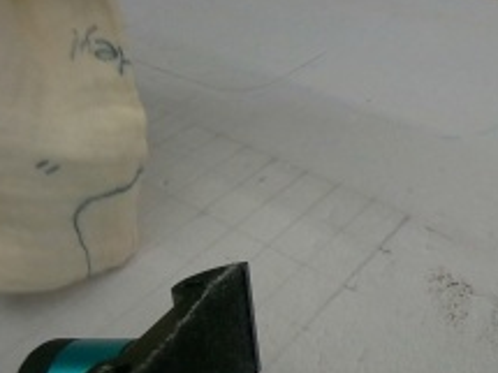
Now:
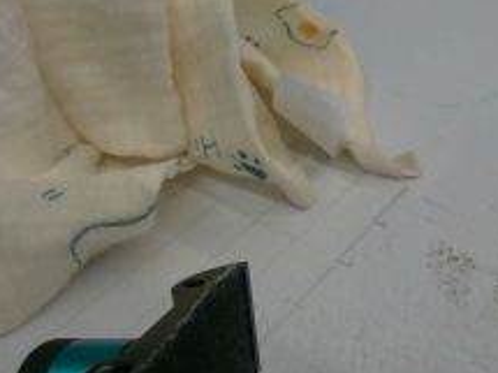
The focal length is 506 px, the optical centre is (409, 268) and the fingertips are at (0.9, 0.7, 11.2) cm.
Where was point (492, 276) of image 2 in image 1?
[489, 301]
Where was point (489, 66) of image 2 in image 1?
[489, 99]
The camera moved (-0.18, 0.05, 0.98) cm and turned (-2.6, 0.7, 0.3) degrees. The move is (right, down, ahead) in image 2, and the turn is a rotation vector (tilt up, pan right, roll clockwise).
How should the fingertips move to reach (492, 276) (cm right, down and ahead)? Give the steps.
Same point in image 1: (489, 301)
Lens distortion: small
Corrected for the turn = (489, 301) rotated by (2.6, -0.7, -0.3) degrees = (483, 278)
Shift in x = 483 - 492 = -9 px, too small to triangulate
Depth by eye ≈ 18.0 cm
Right of the camera = (x - centre x) * depth / focal length = (492 - 409) * 18.0 / 506 = 3.0 cm
Down from the camera = (y - centre y) * depth / focal length = (276 - 268) * 18.0 / 506 = 0.3 cm
Offset = (right, down, depth) - fingertips = (3.0, 0.3, 18.0) - (0.9, 0.7, 11.2) = (2.1, -0.4, 6.8) cm
Would closing now pinch that exact spot? no
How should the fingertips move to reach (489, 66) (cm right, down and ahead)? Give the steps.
Same point in image 1: (489, 99)
Lens distortion: small
Corrected for the turn = (489, 99) rotated by (2.6, -0.7, -0.3) degrees = (483, 73)
Shift in y = 73 - 66 = 7 px, too small to triangulate
Depth by eye ≈ 27.6 cm
Right of the camera = (x - centre x) * depth / focal length = (489 - 409) * 27.6 / 506 = 4.4 cm
Down from the camera = (y - centre y) * depth / focal length = (66 - 268) * 27.6 / 506 = -11.0 cm
Offset = (right, down, depth) - fingertips = (4.4, -11.0, 27.6) - (0.9, 0.7, 11.2) = (3.5, -11.7, 16.4) cm
Would closing now pinch that exact spot? no
